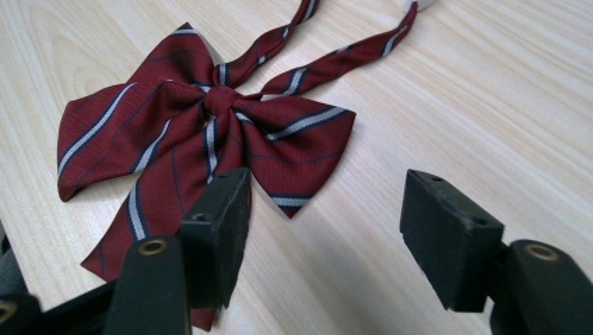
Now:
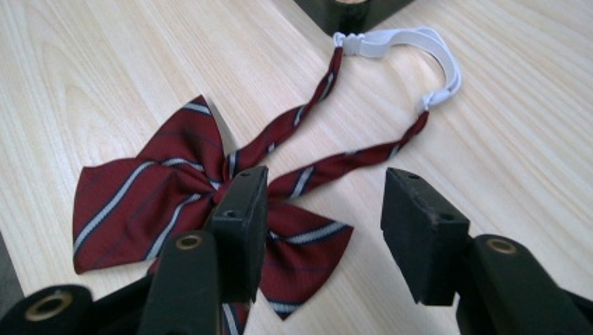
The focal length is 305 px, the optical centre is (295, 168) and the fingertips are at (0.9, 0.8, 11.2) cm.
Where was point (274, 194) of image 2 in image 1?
[269, 93]
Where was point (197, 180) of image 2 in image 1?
[187, 89]
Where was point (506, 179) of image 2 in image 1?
[509, 60]
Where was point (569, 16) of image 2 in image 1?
out of view
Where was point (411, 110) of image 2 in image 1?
[400, 15]
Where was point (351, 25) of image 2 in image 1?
out of view
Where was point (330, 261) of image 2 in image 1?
[335, 146]
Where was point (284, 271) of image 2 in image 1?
[284, 163]
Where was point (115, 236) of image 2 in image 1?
[100, 153]
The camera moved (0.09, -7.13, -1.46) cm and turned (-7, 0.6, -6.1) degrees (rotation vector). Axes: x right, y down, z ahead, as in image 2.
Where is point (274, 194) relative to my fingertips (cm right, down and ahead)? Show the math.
In image 1: (269, 93)
Lens distortion: small
Without the rotation = (269, 93) rotated by (7, -0.6, 6.1) degrees = (275, 49)
Shift in y = 49 − 194 = -145 px
Pixels from centre = 49 − 168 = -119 px
Depth = (focal length × move down − pixels from centre × move ahead) ÷ shift = (305 × (-7.13) − (-119) × (-1.46)) ÷ (-145) = (-2174.65 − 173.74) ÷ (-145) = -2348.39 ÷ (-145) = 16.2 cm
Right of the camera = (x − centre x) × depth ÷ focal length = (274 − 295) × 16.2 ÷ 305 = -1.1 cm
Down from the camera = (y − centre y) × depth ÷ focal length = (194 − 168) × 16.2 ÷ 305 = 1.4 cm
From the fingertips = (right, down, depth) − fingertips = (-1.1, 1.4, 16.2) − (0.9, 0.8, 11.2) = (-2.0, 0.6, 5.0) cm
Between the fingers? no
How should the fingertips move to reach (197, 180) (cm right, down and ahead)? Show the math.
In image 1: (187, 89)
Lens distortion: small
Without the rotation = (187, 89) rotated by (7, -0.6, 6.1) degrees = (190, 35)
Shift in y = 35 − 180 = -145 px
Pixels from centre = 35 − 168 = -133 px
Depth = (focal length × move down − pixels from centre × move ahead) ÷ shift = (305 × (-7.13) − (-133) × (-1.46)) ÷ (-145) = (-2174.65 − 194.18) ÷ (-145) = -2368.83 ÷ (-145) = 16.3 cm
Right of the camera = (x − centre x) × depth ÷ focal length = (197 − 295) × 16.3 ÷ 305 = -5.2 cm
Down from the camera = (y − centre y) × depth ÷ focal length = (180 − 168) × 16.3 ÷ 305 = 0.6 cm
From the fingertips = (right, down, depth) − fingertips = (-5.2, 0.6, 16.3) − (0.9, 0.8, 11.2) = (-6.1, -0.2, 5.1) cm
Between the fingers? no
